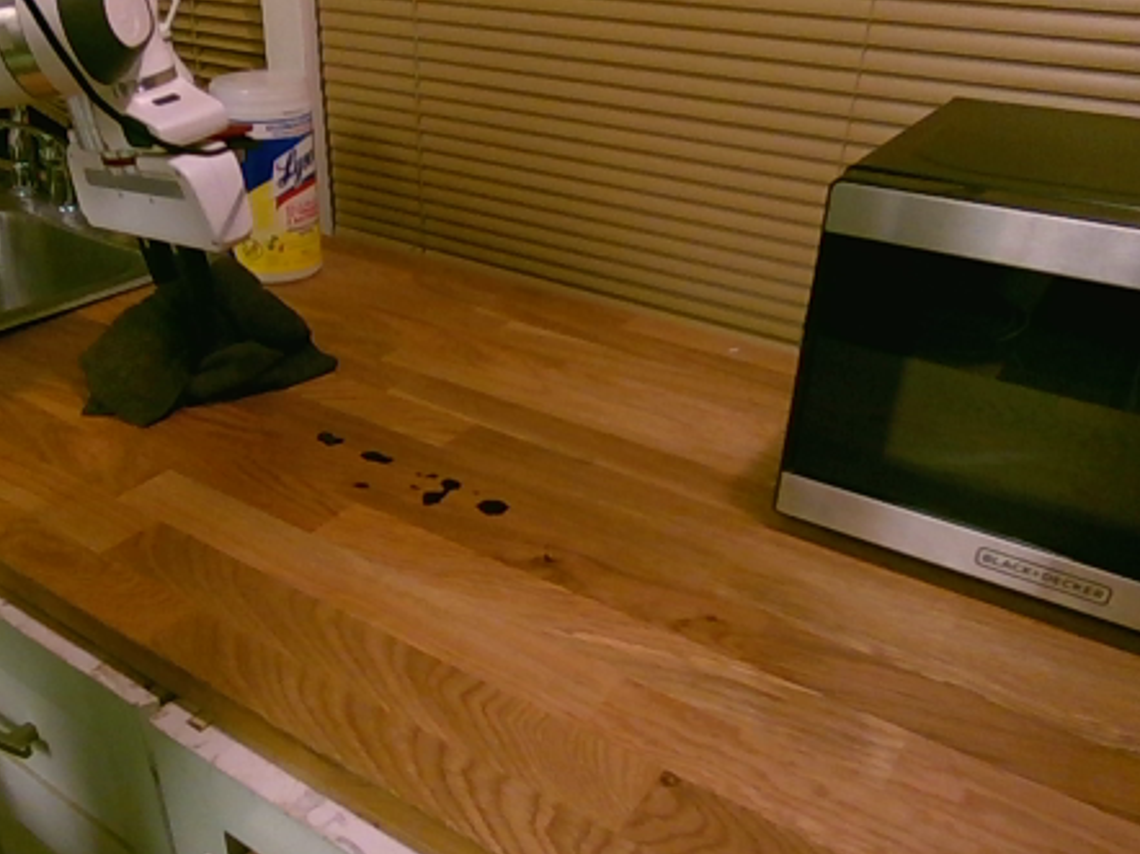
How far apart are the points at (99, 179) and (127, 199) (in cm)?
4.2
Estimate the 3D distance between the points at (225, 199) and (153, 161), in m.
0.057
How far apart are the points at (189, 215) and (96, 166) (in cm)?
12.1
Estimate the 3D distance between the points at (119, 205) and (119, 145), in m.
0.089
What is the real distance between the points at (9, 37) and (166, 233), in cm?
19.4
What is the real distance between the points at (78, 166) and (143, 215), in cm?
8.6
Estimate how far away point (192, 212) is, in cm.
75.5
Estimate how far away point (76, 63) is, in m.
0.635
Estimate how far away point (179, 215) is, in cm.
76.9
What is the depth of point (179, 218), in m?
0.771
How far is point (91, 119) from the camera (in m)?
0.741
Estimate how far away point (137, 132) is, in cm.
72.4
